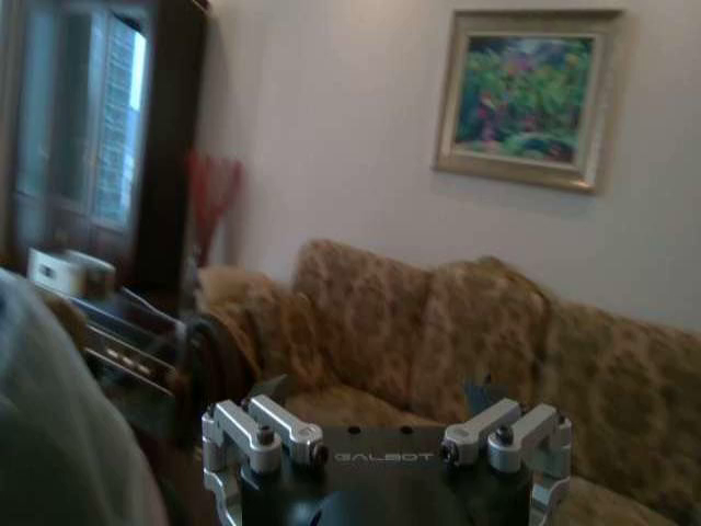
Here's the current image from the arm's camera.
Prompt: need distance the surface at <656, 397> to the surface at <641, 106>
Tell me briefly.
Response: That's roughly 1.02 m.

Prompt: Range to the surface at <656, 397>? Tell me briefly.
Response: Looks like 1.35 m.

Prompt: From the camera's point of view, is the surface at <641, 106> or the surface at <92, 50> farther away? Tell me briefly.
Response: It would be the surface at <92, 50>.

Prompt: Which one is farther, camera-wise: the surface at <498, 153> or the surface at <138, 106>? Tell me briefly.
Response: The surface at <138, 106> is the more distant one.

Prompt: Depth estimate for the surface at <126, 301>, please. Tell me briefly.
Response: Estimated at 2.05 m.

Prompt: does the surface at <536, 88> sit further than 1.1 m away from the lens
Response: Yes

